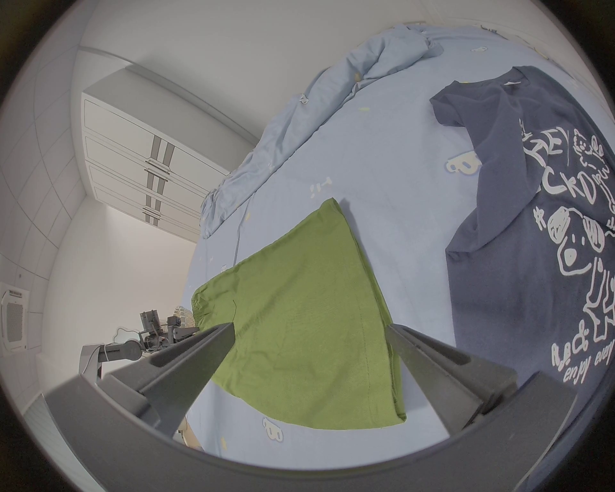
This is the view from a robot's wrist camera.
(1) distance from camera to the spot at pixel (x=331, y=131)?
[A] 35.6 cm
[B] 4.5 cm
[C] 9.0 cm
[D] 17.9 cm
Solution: [A]
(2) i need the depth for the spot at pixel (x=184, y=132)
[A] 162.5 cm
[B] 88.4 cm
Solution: [B]
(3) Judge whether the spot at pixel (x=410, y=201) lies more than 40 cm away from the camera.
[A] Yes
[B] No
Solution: [B]
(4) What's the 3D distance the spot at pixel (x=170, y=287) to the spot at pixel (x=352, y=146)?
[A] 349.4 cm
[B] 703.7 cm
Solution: [A]
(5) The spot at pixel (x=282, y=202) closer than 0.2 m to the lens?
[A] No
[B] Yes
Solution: [A]
